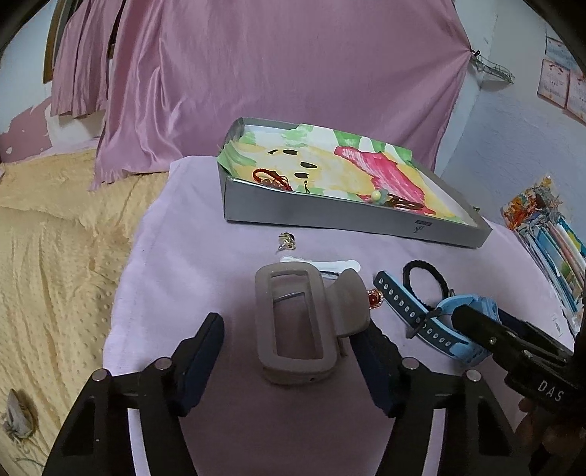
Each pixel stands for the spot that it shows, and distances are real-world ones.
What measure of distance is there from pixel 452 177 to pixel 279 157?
54.72 inches

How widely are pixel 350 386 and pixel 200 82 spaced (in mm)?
945

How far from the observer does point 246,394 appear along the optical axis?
9.4 cm

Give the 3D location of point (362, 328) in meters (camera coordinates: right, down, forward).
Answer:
(0.030, 0.038, 0.092)

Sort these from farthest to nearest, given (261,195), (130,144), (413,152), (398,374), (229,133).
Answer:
(413,152)
(130,144)
(229,133)
(261,195)
(398,374)

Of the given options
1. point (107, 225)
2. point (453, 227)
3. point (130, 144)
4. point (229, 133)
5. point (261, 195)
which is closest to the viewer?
point (261, 195)

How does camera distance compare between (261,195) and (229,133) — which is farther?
(229,133)

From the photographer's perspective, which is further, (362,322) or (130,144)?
(130,144)

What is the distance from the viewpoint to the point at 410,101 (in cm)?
86.7

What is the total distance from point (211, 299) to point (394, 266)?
0.152 m

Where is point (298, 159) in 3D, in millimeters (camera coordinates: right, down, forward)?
(8, -109, 313)

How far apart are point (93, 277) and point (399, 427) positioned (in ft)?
1.669

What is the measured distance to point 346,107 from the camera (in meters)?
0.880

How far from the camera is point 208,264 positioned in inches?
5.89

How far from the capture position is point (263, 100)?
799 millimetres

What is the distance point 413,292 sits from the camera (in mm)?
169

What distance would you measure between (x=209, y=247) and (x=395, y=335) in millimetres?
145

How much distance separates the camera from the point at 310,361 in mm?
89

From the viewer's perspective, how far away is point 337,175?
296 mm

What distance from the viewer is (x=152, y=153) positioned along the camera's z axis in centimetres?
61.2

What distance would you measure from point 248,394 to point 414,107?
121.6 cm

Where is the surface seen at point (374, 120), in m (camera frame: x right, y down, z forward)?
(0.370, -0.540, 0.925)
